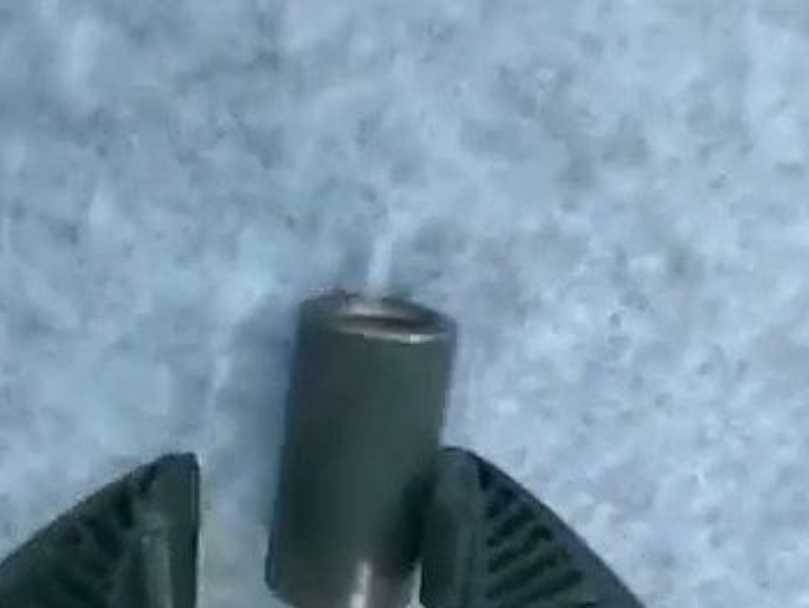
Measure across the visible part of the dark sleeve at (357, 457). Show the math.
Actual span: about 1.9 cm
Edge pixels: (281, 448), (433, 466)
Span in the image = sqrt((433 - 281)^2 + (466 - 448)^2) = 153 px
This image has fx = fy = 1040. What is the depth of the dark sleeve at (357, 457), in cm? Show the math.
Distance = focal length * actual span / span in the image = 1040 * 1.9 / 153 = 12.9 cm
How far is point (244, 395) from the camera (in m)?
0.136
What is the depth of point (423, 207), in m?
0.131
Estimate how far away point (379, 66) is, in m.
0.128
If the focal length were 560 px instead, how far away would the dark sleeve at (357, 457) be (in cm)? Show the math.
Distance = focal length * actual span / span in the image = 560 * 1.9 / 153 = 7.0 cm
